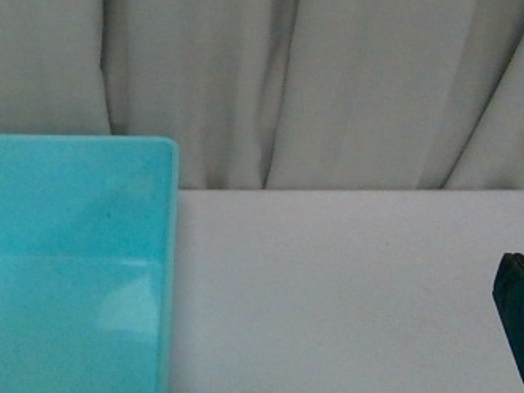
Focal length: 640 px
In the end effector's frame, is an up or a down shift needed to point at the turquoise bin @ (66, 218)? down
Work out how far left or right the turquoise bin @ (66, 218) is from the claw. left by 8.3 cm
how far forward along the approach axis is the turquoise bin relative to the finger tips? 27.3 cm
